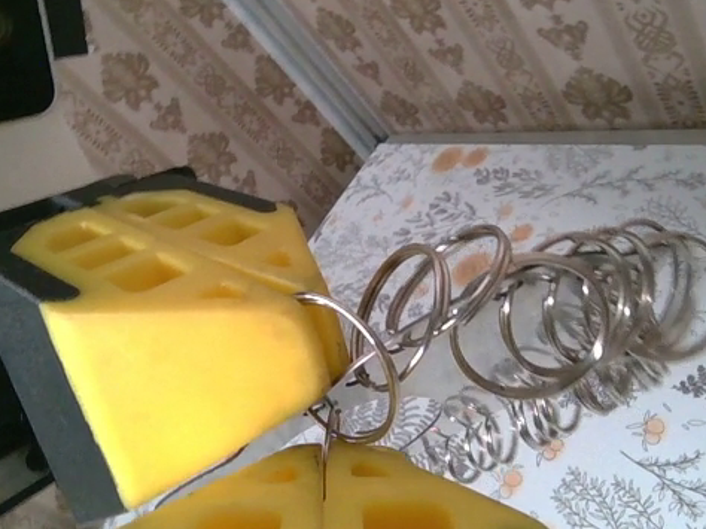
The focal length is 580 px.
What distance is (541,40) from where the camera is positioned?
0.53 m

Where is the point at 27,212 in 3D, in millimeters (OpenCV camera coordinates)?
(-71, -11, 122)

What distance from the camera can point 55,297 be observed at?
0.08m

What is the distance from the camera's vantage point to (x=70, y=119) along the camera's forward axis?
627 millimetres

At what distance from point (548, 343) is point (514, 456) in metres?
0.09

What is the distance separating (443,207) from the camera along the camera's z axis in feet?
2.06

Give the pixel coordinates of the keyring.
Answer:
(393, 391)

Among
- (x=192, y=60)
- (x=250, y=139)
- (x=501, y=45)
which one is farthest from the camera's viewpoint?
(x=250, y=139)

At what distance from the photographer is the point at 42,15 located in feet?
0.39

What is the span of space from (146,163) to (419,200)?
328 mm

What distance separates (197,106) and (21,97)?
62.1 cm

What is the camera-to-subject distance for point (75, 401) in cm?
8.6

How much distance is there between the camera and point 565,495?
37.6 centimetres

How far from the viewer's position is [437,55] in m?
0.64

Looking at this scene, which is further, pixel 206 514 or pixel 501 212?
pixel 501 212

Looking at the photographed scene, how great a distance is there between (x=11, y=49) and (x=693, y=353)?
40.3 centimetres

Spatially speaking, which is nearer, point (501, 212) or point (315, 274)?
point (315, 274)

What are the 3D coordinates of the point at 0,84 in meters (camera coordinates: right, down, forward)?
(-0.075, -0.038, 0.117)
